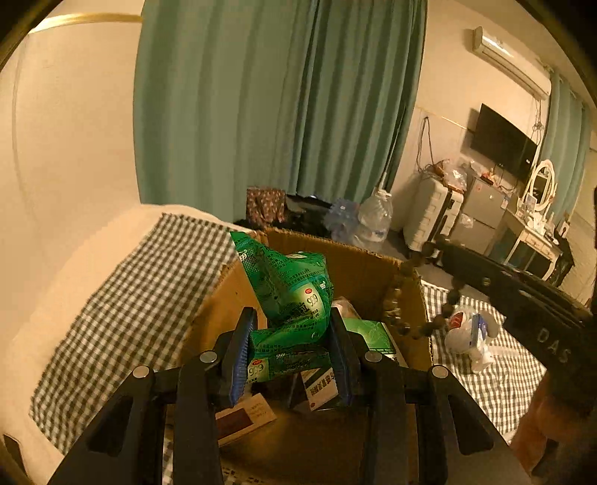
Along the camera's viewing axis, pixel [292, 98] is 147.1 cm out.
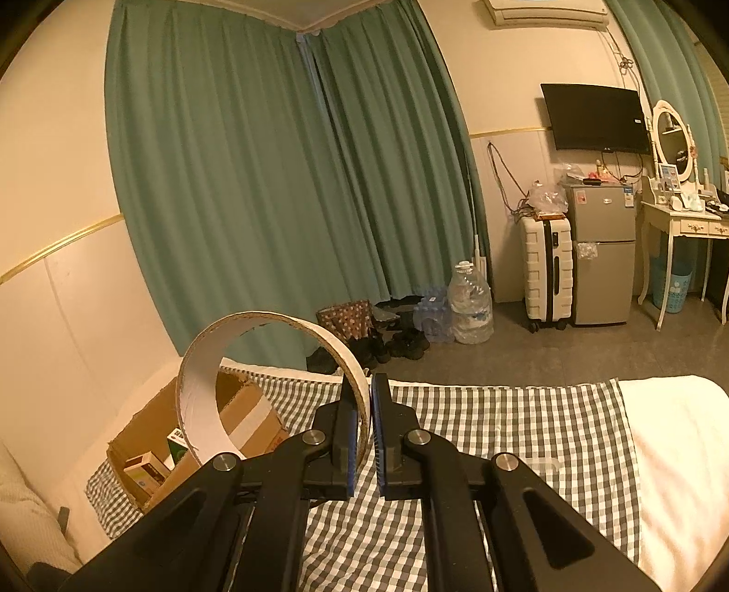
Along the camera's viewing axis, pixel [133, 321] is 70.4 cm out.
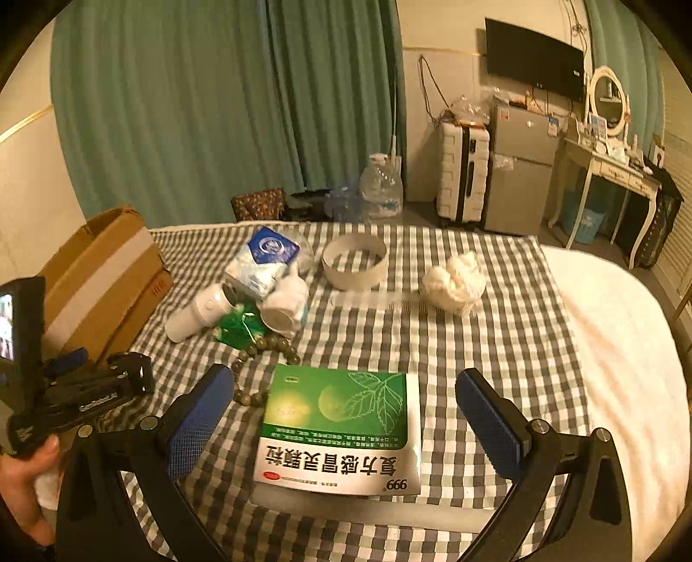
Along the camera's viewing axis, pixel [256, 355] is 25.5 cm out.
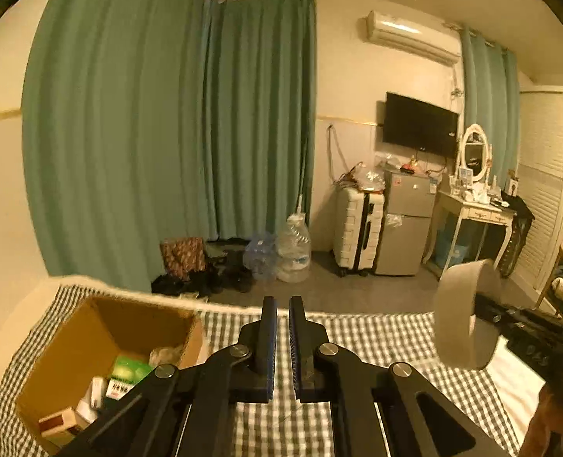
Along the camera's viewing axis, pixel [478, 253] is 177.5 cm out.
